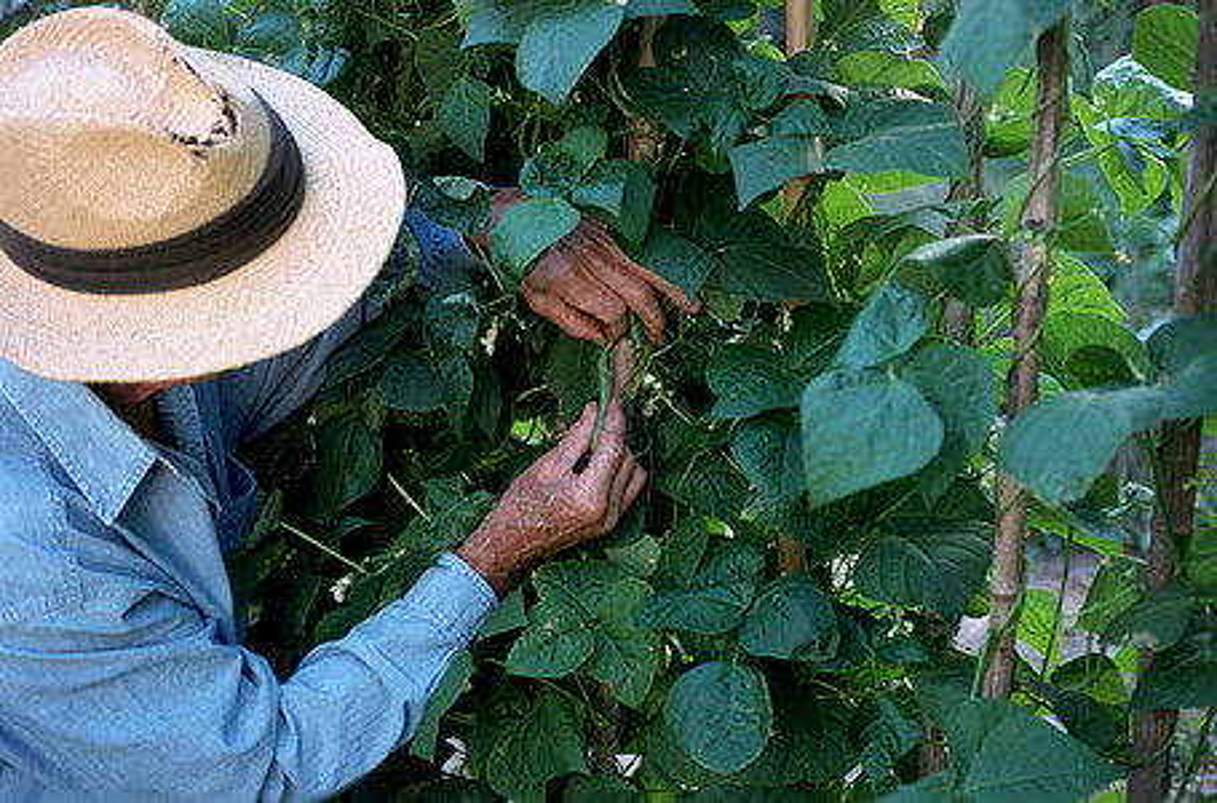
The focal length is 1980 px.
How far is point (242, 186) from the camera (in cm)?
168.3
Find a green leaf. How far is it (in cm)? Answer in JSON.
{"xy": [1073, 437], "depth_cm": 144.4}
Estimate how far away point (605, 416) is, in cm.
190.5
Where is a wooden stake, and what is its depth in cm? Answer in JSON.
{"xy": [1028, 349], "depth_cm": 157.7}
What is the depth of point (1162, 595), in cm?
159.3
